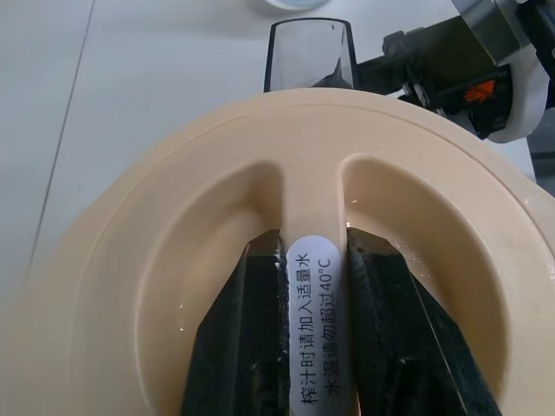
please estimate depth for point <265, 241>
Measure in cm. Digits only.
9.2
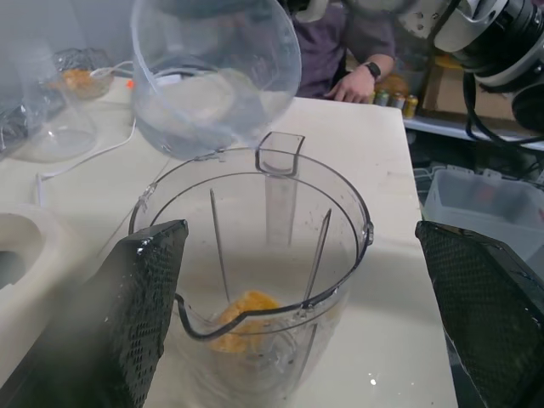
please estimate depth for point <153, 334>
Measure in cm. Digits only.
7.1
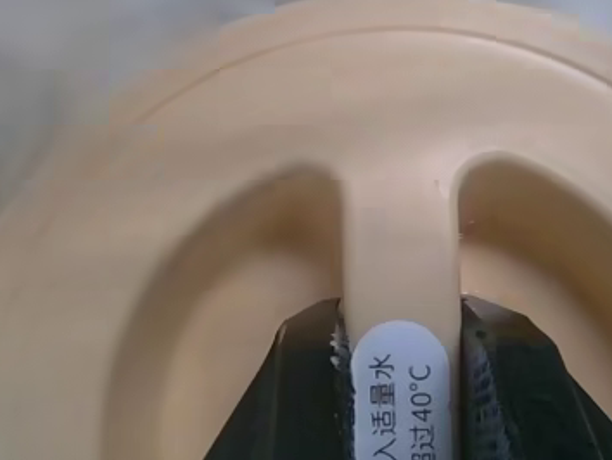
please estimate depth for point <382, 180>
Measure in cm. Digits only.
9.6
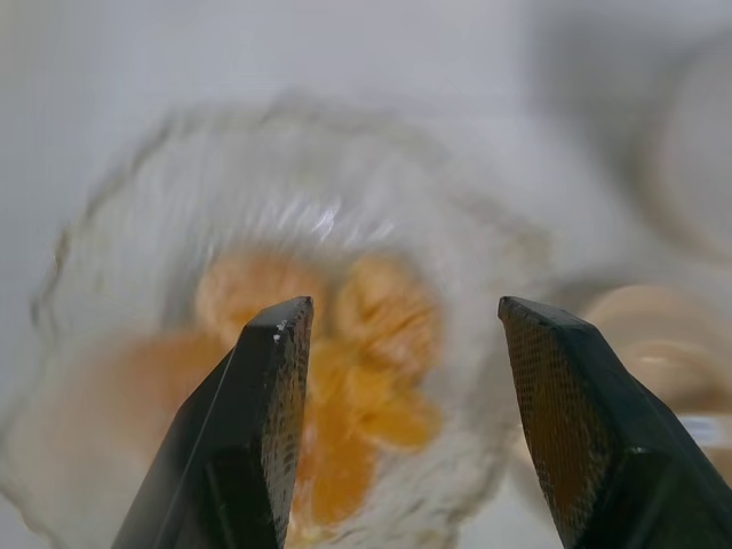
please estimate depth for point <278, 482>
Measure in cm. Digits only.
6.9
